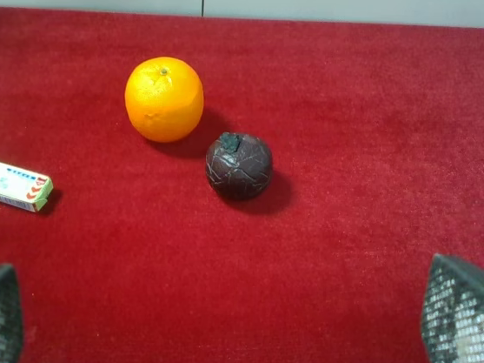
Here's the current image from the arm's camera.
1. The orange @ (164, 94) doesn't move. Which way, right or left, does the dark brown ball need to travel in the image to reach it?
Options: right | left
left
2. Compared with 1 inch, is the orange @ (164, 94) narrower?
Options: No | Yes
No
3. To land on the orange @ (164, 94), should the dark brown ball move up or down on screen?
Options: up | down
up
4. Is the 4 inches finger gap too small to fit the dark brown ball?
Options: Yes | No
No
